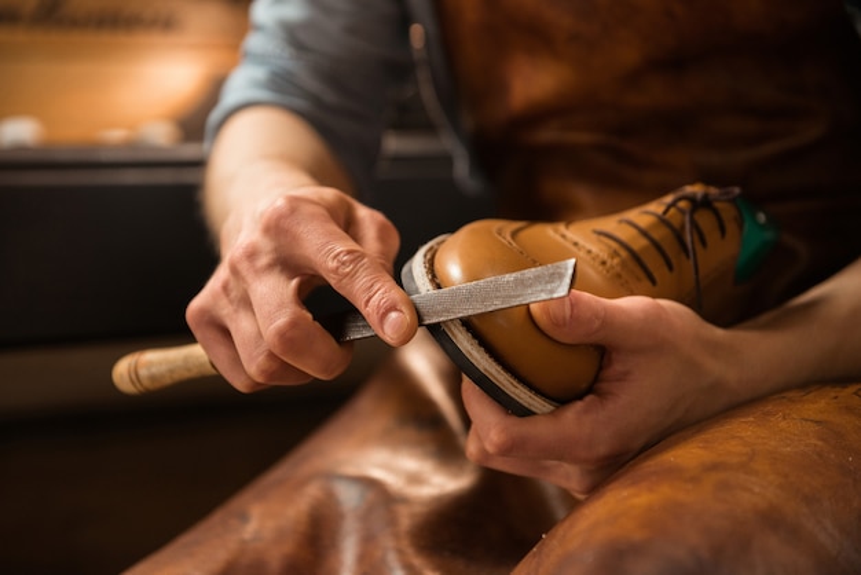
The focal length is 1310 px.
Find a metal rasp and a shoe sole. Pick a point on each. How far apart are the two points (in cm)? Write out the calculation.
Metal rasp: pixel (355, 325), depth ≈ 68.7 cm
Shoe sole: pixel (471, 344), depth ≈ 63.2 cm
Offset across the image ≈ 5.9 cm
Depth offset = 68.7 - 63.2 = 5.5 cm
Straight-line distance = √(offset across the image² + depth offset²) = √(5.9² + 5.5²) = 8.1 cm
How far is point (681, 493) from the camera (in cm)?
55.8
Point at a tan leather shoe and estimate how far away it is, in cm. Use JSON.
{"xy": [605, 267], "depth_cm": 70.7}
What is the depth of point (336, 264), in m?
0.679
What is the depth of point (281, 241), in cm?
71.2
